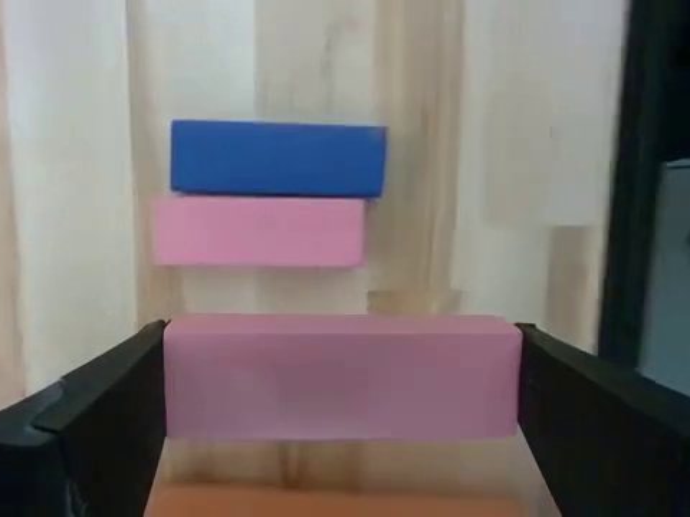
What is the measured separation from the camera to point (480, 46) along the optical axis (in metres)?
0.18

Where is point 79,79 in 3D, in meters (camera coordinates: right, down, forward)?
(-0.095, -0.064, 0.158)

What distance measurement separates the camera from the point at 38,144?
158mm

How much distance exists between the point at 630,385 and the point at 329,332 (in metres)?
0.05

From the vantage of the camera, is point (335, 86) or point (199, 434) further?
point (335, 86)

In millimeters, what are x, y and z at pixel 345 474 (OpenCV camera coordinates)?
(0, 90, 192)

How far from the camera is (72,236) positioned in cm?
16.4

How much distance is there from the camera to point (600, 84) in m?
0.19

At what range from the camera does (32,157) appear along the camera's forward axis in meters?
0.16

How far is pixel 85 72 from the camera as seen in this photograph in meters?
0.16

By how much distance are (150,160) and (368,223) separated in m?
0.09

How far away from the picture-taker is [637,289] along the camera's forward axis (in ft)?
0.65

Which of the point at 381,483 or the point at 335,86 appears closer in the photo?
the point at 335,86

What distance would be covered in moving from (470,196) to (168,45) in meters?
0.12

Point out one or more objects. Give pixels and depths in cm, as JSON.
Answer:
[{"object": "blue block", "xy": [276, 158], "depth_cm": 16.0}, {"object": "pink block", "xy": [341, 376], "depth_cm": 9.4}]

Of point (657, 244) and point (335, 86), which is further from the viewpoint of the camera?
point (657, 244)

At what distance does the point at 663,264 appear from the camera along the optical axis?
0.20 meters

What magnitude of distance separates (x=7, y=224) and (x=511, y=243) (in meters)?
0.19
